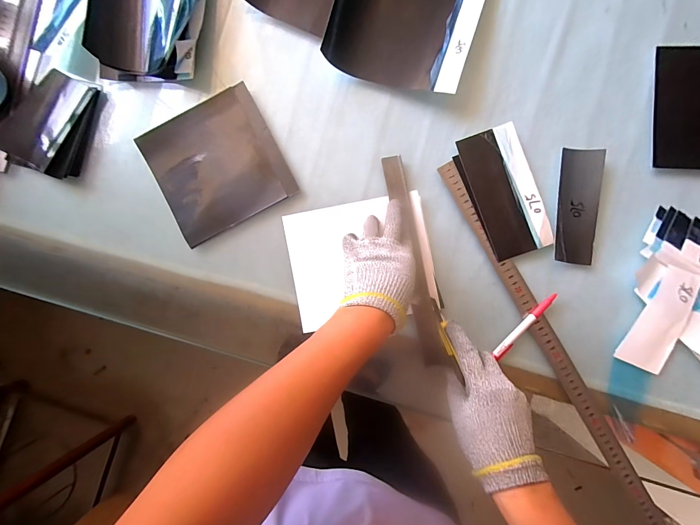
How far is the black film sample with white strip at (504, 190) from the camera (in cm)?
41.6
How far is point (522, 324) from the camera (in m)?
0.402
